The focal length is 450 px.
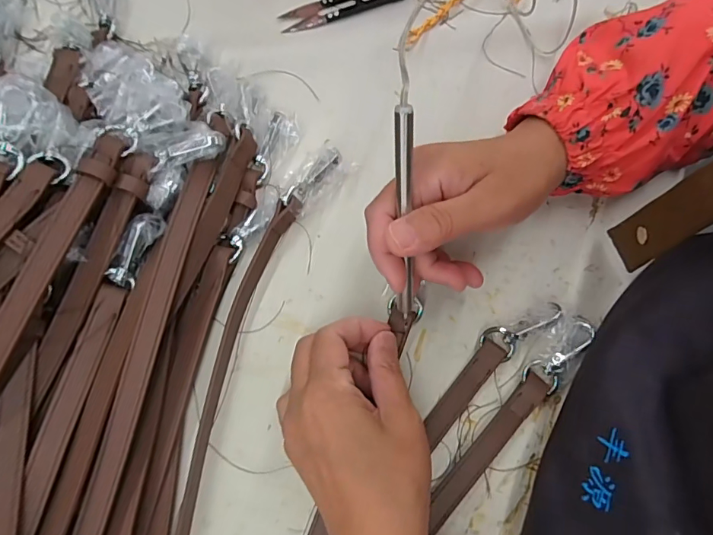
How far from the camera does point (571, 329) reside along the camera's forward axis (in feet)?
0.904

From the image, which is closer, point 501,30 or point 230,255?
point 230,255

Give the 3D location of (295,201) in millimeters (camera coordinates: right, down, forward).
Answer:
(-40, -45, 312)

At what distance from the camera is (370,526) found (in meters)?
0.211

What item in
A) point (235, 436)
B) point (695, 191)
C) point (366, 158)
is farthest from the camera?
point (366, 158)

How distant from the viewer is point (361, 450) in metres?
0.222

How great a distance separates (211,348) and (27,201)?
13.4cm

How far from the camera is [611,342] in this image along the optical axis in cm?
24.6

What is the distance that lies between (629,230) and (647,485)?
0.146 m

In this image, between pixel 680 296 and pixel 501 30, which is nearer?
pixel 680 296

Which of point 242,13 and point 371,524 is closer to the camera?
point 371,524

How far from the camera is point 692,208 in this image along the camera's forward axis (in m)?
0.207

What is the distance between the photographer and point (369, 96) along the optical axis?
1.129ft

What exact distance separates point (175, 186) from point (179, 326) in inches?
3.52

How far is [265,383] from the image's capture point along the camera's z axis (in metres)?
0.303

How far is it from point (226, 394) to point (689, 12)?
0.368 m

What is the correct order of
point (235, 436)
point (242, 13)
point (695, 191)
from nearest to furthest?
point (695, 191), point (235, 436), point (242, 13)

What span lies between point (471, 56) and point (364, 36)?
0.277 ft

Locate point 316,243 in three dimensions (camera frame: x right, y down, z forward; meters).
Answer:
(-0.026, -0.017, 0.319)

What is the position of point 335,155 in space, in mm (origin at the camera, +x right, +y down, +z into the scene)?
(-13, -79, 323)

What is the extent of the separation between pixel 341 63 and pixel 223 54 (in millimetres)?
89

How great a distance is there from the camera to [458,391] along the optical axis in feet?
0.940

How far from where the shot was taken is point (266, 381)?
303 millimetres
